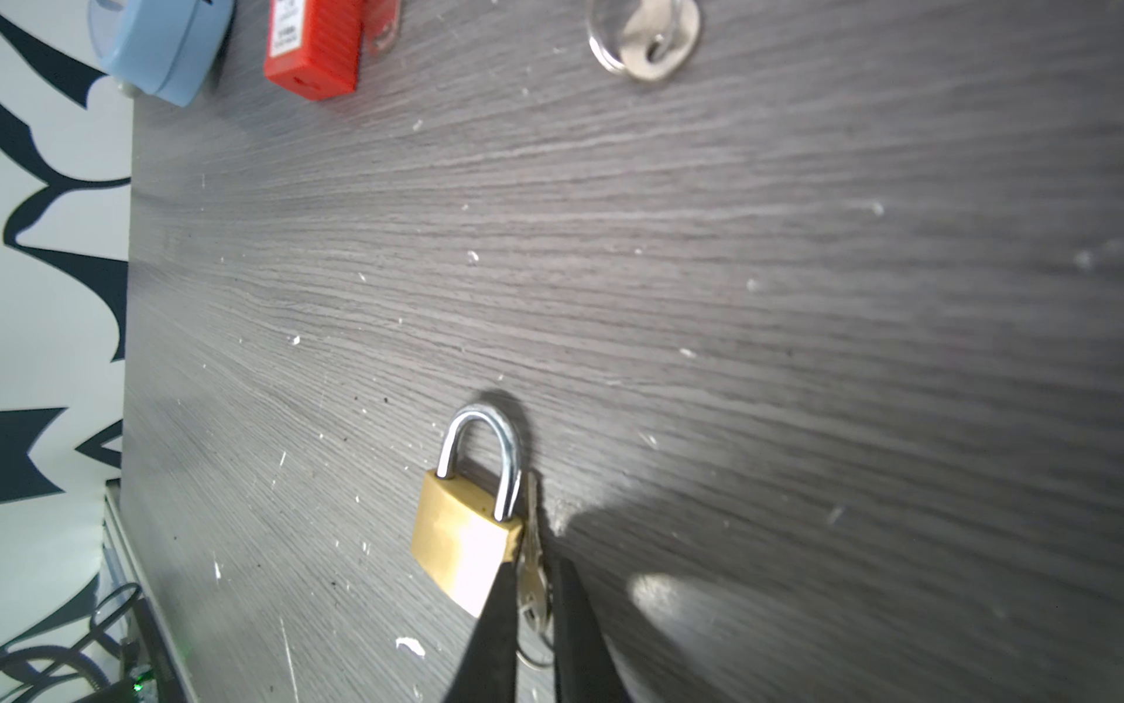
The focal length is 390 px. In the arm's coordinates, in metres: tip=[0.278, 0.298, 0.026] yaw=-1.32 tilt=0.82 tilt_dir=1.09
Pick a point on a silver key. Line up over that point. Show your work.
Silver key: at (533, 529)
Going straight down, the gripper lands at: (552, 567)
Error right in the image ≈ -0.006 m
Error up in the image ≈ 0.008 m
Image right, in the arm's axes = (cos(yaw), sin(yaw)) = (cos(-1.32), sin(-1.32)) = (0.248, -0.969)
Image up, in the arm's axes = (-sin(yaw), cos(yaw)) = (0.969, 0.248)
Move = error right * image right + error up * image up = -0.006 * (0.248, -0.969) + 0.008 * (0.969, 0.248) = (0.006, 0.008) m
Target = tip + move = (0.278, 0.298) + (0.006, 0.008) = (0.284, 0.306) m
Length of the move = sqrt(0.006^2 + 0.008^2) = 0.010 m
Lined up before the move (within 0.02 m)? 0.010 < 0.02, so yes
